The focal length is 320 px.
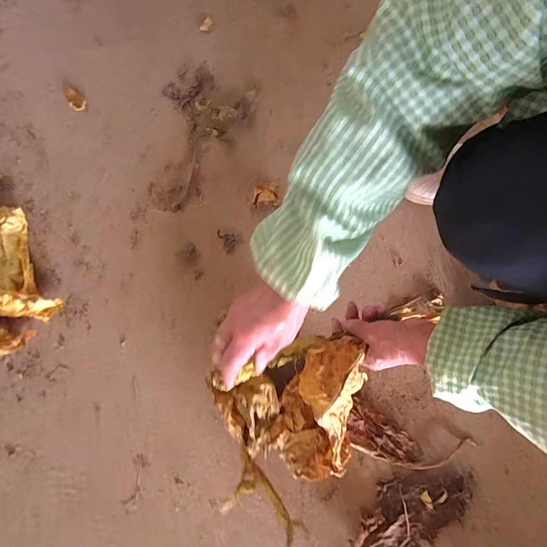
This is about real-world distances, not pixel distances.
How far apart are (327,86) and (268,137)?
13.9 cm

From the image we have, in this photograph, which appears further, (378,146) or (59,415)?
(59,415)

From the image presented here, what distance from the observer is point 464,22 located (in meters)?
0.174

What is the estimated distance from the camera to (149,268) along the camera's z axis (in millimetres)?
508

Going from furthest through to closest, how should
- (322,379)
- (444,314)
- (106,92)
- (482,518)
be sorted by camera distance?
(106,92) → (482,518) → (322,379) → (444,314)

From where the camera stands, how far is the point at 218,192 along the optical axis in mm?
528

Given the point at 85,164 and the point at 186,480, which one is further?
the point at 85,164

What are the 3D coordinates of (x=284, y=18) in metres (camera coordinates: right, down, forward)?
(0.023, -0.474, 0.569)

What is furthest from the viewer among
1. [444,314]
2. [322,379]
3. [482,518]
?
[482,518]

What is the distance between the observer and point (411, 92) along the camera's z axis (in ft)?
0.704

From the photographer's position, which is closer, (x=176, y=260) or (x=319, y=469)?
(x=319, y=469)

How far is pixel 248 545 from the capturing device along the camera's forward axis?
461 mm

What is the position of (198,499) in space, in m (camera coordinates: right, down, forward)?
(-0.103, 0.313, 0.468)

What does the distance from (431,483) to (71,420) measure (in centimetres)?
52.2

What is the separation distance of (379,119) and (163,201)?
39.0 centimetres

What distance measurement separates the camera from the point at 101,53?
56.4 cm

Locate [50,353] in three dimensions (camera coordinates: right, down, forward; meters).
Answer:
(-0.329, 0.117, 0.502)

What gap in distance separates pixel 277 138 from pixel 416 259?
30.9 cm

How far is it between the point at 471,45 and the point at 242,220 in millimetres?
385

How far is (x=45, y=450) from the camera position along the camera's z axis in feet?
1.588

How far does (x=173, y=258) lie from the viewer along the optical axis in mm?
504

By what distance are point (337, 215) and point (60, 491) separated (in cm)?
53.3

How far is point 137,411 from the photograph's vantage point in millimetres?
486
